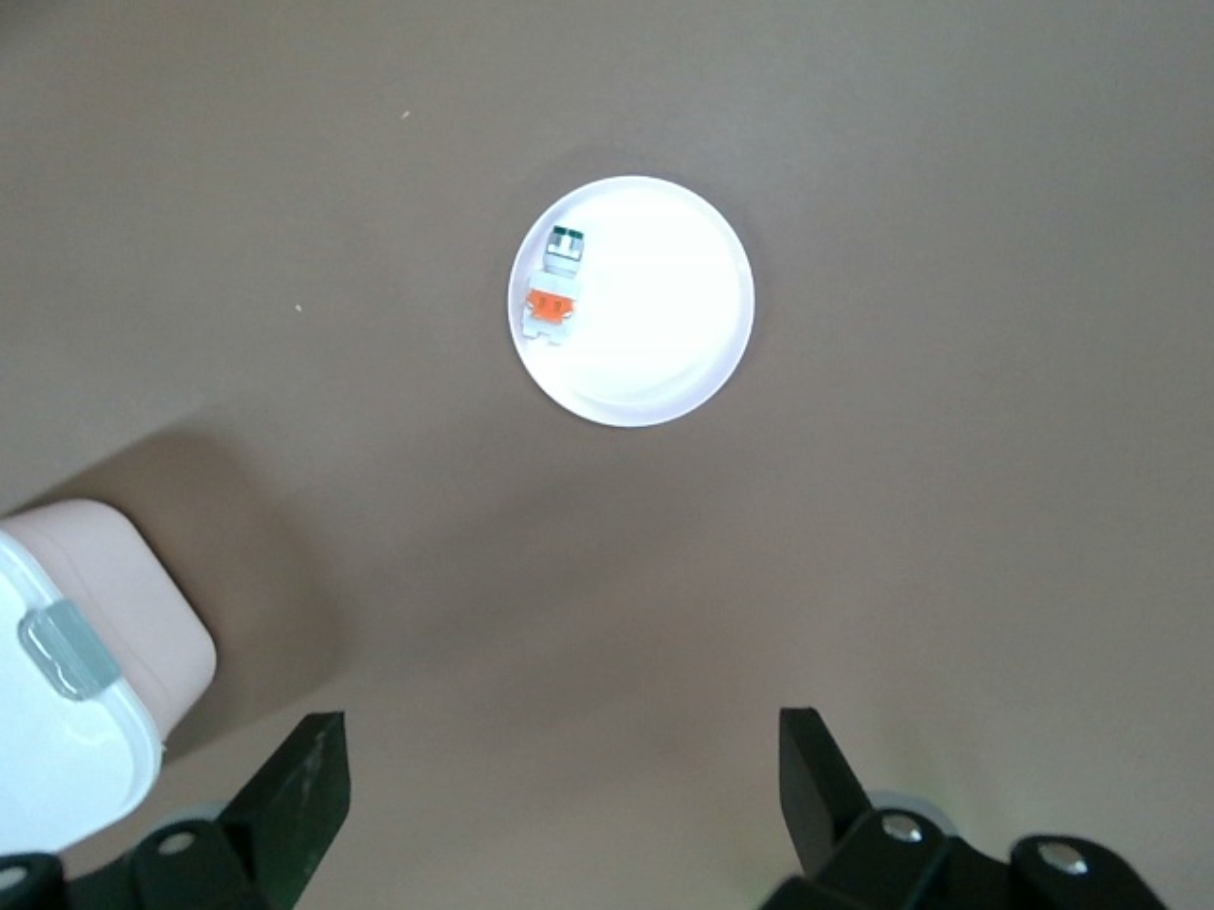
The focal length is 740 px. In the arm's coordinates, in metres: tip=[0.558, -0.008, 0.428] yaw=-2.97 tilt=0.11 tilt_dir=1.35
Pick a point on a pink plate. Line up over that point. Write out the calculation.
Pink plate: pixel (655, 349)
Going straight down, the gripper lands at: (615, 415)
Offset right in the picture: about 0.031 m
Offset up in the picture: about 0.050 m
Picture right, in the arm's axes = (cos(yaw), sin(yaw)) = (cos(-2.97), sin(-2.97)) = (-0.985, -0.171)
Picture up, in the arm's axes = (-sin(yaw), cos(yaw)) = (0.171, -0.985)
Move = offset right * picture right + offset up * picture up = 0.031 * (-0.985, -0.171) + 0.050 * (0.171, -0.985) = (-0.022, -0.055) m
Target = tip + move = (0.558, -0.008) + (-0.022, -0.055) = (0.536, -0.063) m
Length of the move = sqrt((-0.022)^2 + (-0.055)^2) = 0.059 m
Lined up before the move (within 0.02 m)? 0.059 >= 0.02, so no
